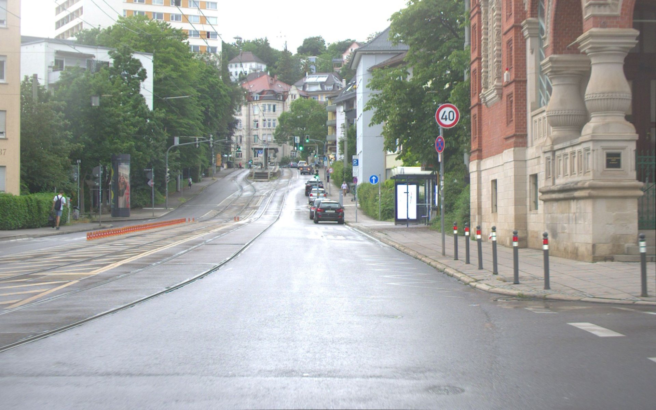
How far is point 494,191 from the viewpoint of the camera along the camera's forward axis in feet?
121

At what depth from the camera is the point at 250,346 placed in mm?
10824

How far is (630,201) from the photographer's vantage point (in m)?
22.7

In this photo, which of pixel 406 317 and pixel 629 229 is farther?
pixel 629 229

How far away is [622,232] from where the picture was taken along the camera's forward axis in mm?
22731

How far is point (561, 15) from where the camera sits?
87.1 ft

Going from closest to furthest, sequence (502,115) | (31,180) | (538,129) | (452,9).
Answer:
(538,129) → (502,115) → (452,9) → (31,180)

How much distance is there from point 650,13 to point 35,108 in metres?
46.7

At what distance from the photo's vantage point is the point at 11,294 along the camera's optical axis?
16.9 metres

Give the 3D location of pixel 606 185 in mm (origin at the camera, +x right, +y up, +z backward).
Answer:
(5434, 302, -22643)

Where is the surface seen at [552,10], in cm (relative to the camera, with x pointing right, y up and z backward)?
(592, 495, -3062)

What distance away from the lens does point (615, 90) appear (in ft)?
74.8

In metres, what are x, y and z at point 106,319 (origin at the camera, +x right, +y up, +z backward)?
(-2.49, -1.34, -13.30)

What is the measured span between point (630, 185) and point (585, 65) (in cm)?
466

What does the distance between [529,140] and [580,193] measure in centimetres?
699

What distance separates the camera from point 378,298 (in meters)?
16.3

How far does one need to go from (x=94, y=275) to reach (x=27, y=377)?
1182cm

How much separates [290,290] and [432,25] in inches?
1330

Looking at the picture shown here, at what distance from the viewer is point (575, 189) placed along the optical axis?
2487cm

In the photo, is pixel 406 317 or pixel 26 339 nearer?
pixel 26 339

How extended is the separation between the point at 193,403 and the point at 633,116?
21.0m

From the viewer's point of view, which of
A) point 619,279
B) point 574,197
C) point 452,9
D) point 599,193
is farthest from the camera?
point 452,9

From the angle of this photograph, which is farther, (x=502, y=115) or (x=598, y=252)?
(x=502, y=115)
